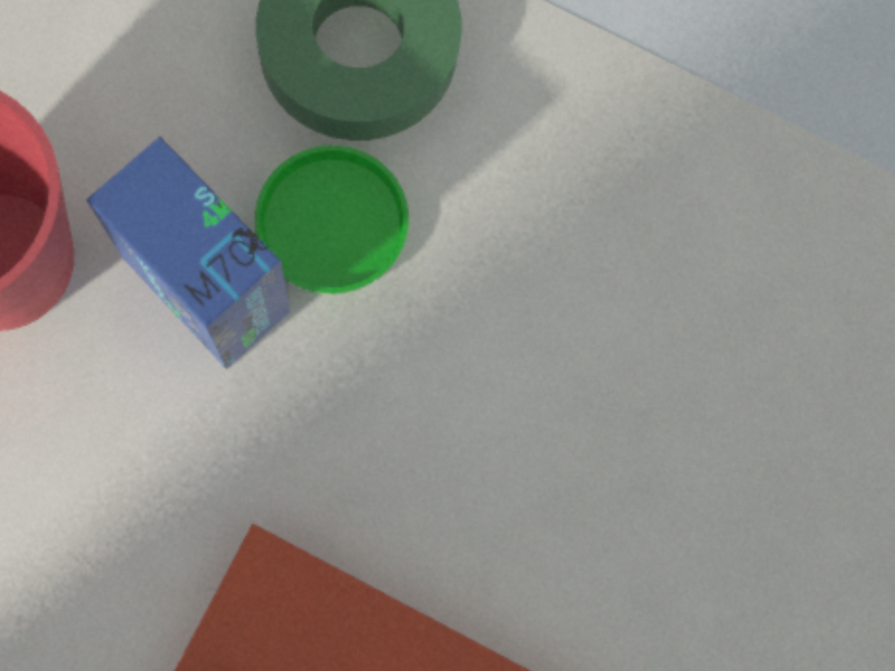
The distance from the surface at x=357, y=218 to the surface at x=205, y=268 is 8.9 centimeters.
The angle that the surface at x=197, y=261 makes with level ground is 0°.
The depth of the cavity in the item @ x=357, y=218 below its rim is 0.7 centimeters.
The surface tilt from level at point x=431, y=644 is 0°.
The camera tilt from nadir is 12°.
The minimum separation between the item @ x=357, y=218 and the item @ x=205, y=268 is 0.5 centimeters.
